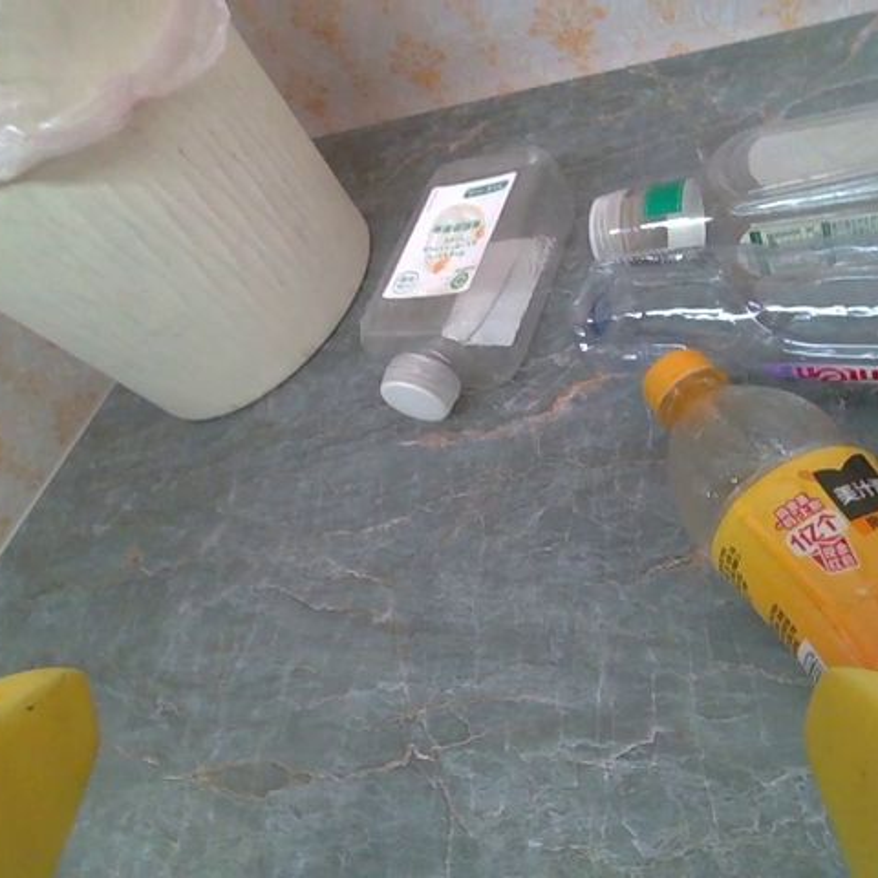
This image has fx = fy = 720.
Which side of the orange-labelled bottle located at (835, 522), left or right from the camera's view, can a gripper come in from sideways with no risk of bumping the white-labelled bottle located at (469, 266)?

right

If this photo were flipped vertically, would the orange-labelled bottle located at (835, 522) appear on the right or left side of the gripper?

right

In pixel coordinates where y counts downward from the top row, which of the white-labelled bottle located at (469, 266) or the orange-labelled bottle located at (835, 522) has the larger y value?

the orange-labelled bottle

